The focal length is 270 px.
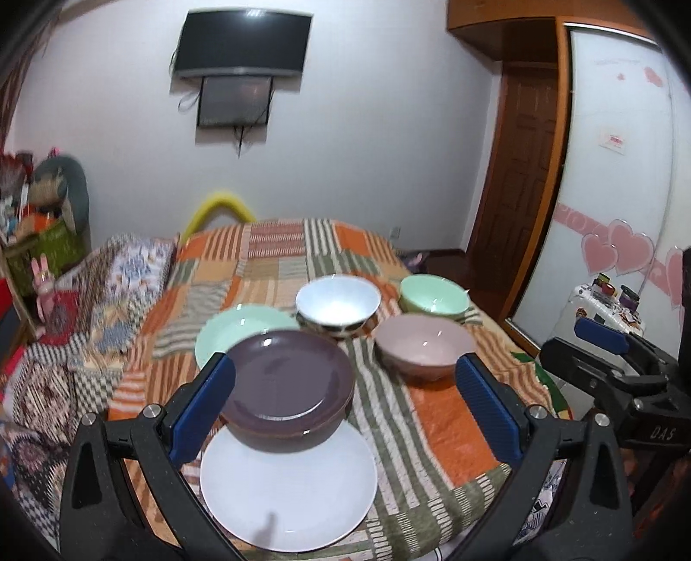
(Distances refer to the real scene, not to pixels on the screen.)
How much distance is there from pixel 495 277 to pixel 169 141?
8.506 feet

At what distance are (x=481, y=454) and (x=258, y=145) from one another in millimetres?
1603

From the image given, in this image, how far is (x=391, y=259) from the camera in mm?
887

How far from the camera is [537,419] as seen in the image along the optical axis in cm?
5.9

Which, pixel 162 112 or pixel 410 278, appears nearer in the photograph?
pixel 410 278

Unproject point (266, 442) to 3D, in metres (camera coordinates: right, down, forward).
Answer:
(-0.097, 0.198, 0.267)

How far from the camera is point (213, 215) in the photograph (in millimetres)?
1388

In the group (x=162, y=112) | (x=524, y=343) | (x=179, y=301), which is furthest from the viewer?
(x=524, y=343)

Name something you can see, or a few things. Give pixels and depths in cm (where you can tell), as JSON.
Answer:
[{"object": "patterned quilt", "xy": [86, 319]}, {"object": "pink bowl", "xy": [426, 350], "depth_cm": 41.9}, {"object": "white spotted bowl", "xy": [338, 304], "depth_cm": 50.4}, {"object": "wooden door", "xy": [514, 173], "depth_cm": 173.7}, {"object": "purple plate", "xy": [287, 382], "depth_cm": 33.4}, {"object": "striped patchwork cloth", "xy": [436, 414], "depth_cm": 30.1}]

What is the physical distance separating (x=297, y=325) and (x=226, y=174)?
126.3 cm

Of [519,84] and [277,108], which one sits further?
[519,84]

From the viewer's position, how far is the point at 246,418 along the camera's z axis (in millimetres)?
271

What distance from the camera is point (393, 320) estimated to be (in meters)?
0.435

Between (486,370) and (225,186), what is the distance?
5.195ft

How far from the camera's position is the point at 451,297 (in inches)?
20.90

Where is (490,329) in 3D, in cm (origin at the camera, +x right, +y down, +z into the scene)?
(30.9, 11.0, 50.6)

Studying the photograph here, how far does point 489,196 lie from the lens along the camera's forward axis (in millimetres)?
2032

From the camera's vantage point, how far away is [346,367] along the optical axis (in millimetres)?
346
